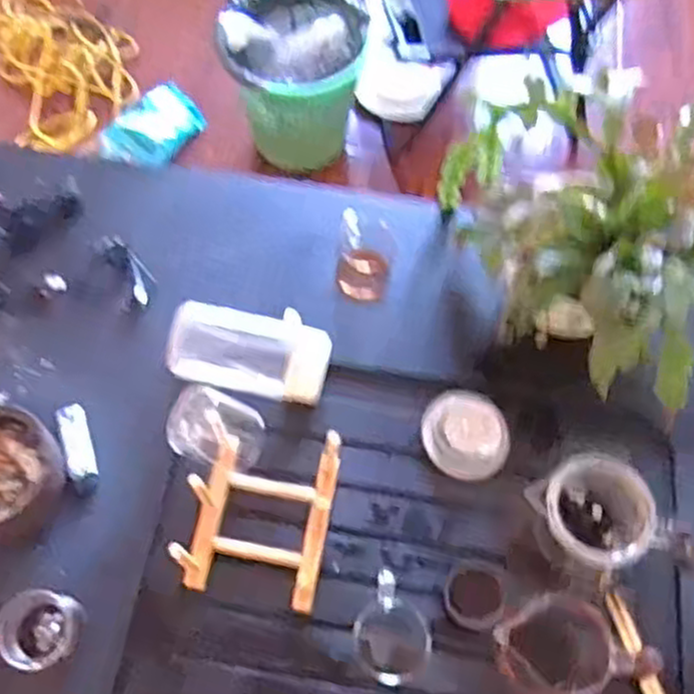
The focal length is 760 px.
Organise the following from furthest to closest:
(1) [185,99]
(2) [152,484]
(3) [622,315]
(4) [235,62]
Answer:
(1) [185,99] > (4) [235,62] > (2) [152,484] > (3) [622,315]

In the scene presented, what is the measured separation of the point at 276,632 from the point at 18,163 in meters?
0.578

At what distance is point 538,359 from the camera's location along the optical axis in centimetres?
74.5

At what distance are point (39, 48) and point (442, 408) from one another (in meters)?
1.339

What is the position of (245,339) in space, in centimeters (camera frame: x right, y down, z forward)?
(-9.5, -0.7, 70.8)

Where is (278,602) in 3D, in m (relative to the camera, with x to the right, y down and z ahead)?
(-0.062, 0.229, 0.687)

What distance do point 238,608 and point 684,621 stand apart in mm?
389

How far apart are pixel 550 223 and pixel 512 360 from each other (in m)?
0.176

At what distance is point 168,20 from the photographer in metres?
1.770

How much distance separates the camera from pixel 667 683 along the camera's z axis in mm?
655

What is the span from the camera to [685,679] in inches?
25.77

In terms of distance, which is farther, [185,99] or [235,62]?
[185,99]

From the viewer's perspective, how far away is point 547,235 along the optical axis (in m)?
0.626

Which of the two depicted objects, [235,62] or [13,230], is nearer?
[13,230]

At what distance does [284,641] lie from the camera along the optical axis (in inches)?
26.45

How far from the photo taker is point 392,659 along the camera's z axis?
25.88 inches

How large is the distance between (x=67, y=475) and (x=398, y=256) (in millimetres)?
394

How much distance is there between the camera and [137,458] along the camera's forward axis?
0.720m

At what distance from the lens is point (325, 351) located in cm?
72.5

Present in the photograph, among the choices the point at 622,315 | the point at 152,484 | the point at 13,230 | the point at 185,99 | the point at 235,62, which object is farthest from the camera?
the point at 185,99

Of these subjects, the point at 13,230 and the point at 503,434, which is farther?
the point at 13,230

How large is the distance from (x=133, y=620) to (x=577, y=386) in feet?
1.517

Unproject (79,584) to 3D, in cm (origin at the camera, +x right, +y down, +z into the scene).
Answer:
(-23.8, 21.1, 67.3)
